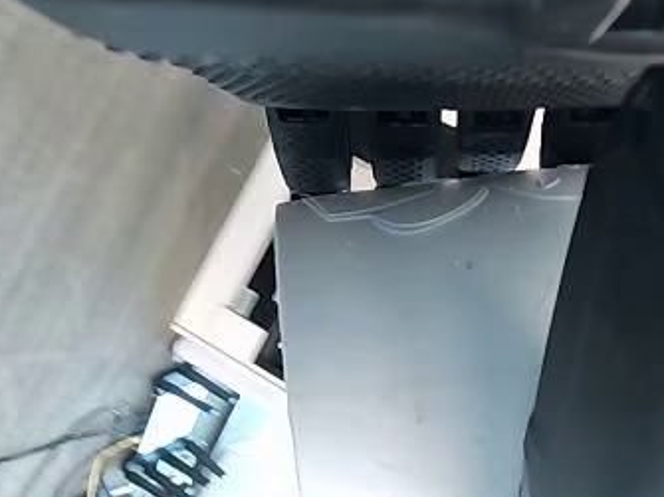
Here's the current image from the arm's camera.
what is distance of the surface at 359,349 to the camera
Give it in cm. 9.2 centimeters
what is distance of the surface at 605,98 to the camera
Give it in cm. 7.6 centimeters
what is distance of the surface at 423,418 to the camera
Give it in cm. 8.8 centimeters
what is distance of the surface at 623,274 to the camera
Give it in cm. 4.6 centimeters
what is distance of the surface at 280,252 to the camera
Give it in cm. 10.0 centimeters
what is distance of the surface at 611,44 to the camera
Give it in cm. 5.1 centimeters
